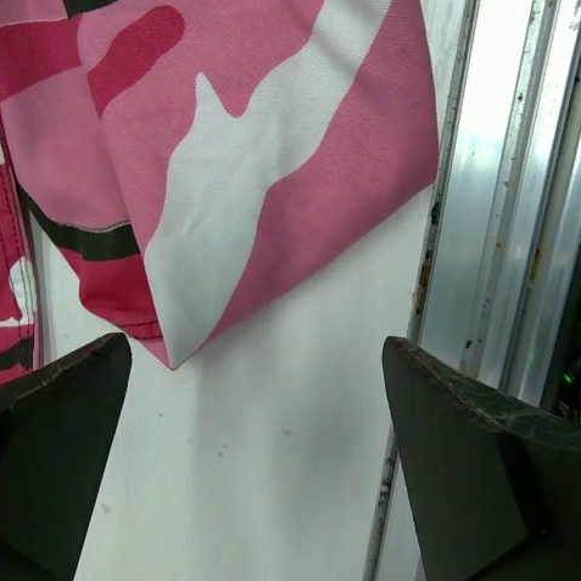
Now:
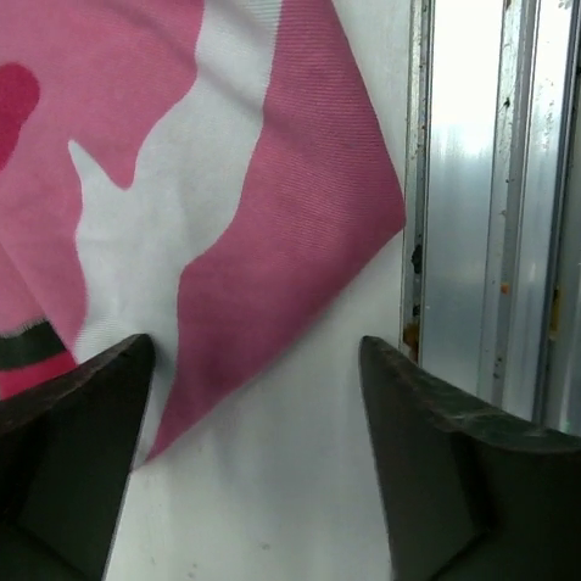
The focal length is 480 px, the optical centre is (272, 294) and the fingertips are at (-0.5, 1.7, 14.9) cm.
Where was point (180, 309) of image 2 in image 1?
[260, 220]
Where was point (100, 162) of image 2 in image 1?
[219, 93]
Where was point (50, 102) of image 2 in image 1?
[190, 41]
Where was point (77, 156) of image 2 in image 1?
[201, 86]
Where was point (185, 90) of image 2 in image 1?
[298, 48]
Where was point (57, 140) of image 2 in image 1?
[188, 71]
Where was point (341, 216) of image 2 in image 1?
[396, 160]
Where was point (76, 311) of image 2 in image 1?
[154, 220]
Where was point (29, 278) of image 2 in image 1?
[124, 185]
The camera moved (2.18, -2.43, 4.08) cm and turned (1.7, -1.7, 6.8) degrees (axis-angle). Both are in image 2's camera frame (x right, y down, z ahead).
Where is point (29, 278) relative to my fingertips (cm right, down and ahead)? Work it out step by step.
Same point in image 1: (124, 185)
Lens distortion: small
Corrected for the turn = (124, 185) rotated by (-1.7, 1.7, -6.8) degrees = (129, 218)
Shift in x = 129 − 29 = 100 px
Pixels from centre = 129 − 272 = -143 px
Depth = (focal length × move right − pixels from centre × move ahead) / shift = (480 × 2.18 − (-143) × 4.08) / 100 = (1046.4 − (-583.44)) / 100 = 1629.84 / 100 = 16.3 cm
Right of the camera = (x − centre x) × depth / focal length = (29 − 272) × 16.3 / 480 = -8.3 cm
Down from the camera = (y − centre y) × depth / focal length = (278 − 294) × 16.3 / 480 = -0.5 cm
Offset = (right, down, depth) − fingertips = (-8.3, -0.5, 16.3) − (-0.5, 1.7, 14.9) = (-7.8, -2.2, 1.4) cm
Between the fingers? no
